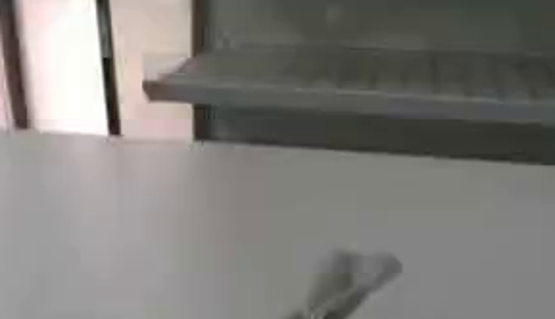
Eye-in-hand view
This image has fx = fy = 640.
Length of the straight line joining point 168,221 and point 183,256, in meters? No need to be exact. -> 0.06 m
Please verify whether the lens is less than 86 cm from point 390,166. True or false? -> true
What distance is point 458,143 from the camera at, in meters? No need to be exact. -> 1.45 m
